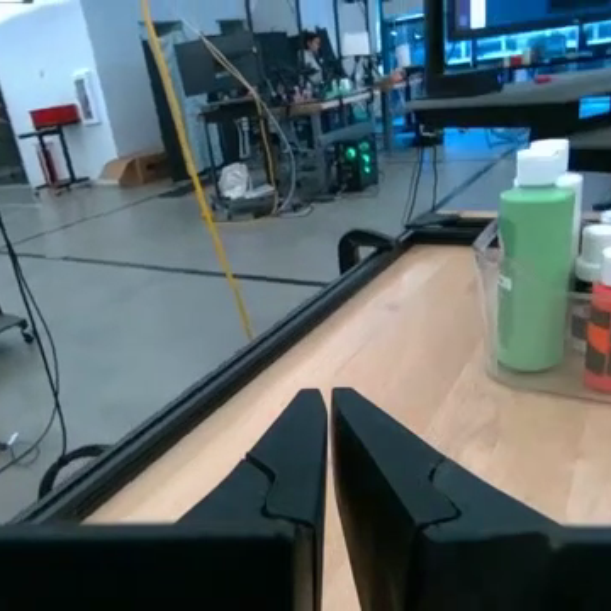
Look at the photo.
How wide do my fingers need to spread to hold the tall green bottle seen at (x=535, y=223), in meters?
around 0.050 m
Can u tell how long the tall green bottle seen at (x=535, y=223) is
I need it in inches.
around 6.4 in
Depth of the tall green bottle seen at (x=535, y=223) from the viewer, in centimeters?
around 38.4 cm
